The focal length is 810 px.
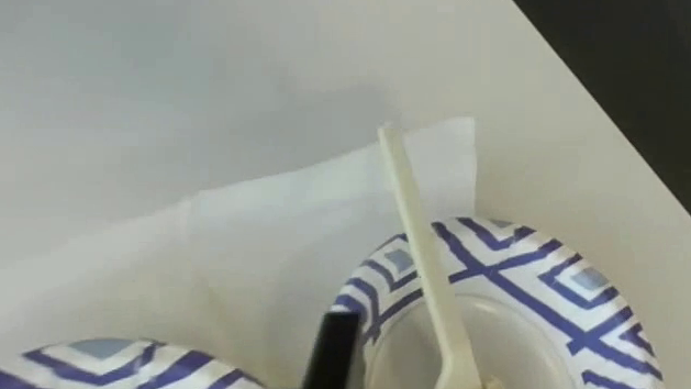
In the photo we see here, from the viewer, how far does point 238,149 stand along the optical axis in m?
0.36

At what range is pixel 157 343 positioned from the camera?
28.4 cm

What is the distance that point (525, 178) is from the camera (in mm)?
399

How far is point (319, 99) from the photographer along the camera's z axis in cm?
38.0

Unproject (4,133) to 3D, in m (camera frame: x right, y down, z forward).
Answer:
(-0.130, -0.023, 0.328)

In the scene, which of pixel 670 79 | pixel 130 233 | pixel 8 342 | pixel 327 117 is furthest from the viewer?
pixel 670 79

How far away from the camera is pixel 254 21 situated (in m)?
0.39

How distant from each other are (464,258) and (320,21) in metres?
0.15

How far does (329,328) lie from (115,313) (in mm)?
184

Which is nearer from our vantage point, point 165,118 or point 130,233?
point 130,233

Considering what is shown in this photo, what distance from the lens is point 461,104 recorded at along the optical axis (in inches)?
15.99

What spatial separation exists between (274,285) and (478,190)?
4.50 inches

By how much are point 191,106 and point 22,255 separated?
9.4 cm

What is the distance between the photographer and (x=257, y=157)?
357mm

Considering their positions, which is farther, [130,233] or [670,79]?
[670,79]

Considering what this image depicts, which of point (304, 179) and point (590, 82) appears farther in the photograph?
point (590, 82)

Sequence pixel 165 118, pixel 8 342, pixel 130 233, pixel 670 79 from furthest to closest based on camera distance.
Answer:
pixel 670 79, pixel 165 118, pixel 130 233, pixel 8 342

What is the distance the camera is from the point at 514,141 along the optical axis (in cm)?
40.7

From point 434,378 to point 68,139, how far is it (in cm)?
17.3

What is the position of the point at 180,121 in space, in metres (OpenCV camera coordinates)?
(-0.069, -0.030, 0.354)

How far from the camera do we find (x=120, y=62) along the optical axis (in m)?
0.36

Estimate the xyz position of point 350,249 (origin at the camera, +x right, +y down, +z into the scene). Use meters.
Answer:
(0.003, 0.024, 0.351)

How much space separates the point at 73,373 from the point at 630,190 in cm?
28.6
